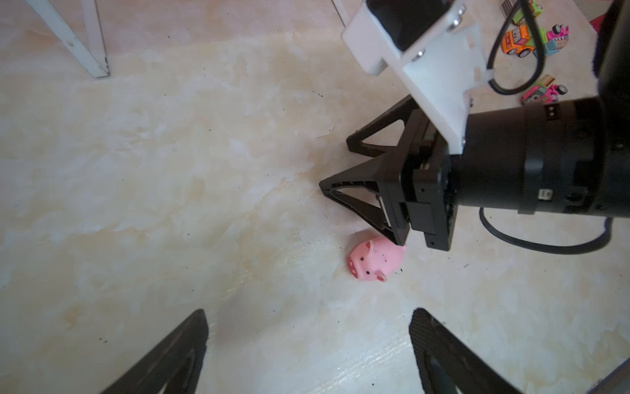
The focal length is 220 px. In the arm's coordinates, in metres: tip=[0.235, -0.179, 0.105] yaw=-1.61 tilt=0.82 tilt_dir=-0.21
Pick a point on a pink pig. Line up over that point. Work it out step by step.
Pink pig: pixel (375, 259)
Spot straight below the gripper: (287, 298)
Gap right in the image ~ 0.070 m
Gap up in the image ~ 0.029 m
Image right, in the arm's axes = (cos(yaw), sin(yaw)) = (cos(-1.61), sin(-1.61)) = (-0.039, -0.999)
Image up, in the arm's axes = (-sin(yaw), cos(yaw)) = (0.999, -0.039)
Move = gap right * image right + gap up * image up = 0.070 * (-0.039, -0.999) + 0.029 * (0.999, -0.039) = (0.026, -0.071) m
Target = tip + move = (0.235, -0.179) + (0.026, -0.071) = (0.261, -0.250) m
Length of the move = sqrt(0.026**2 + (-0.071)**2) = 0.076 m
Lined up already (within 0.02 m)? 0.076 >= 0.02, so no
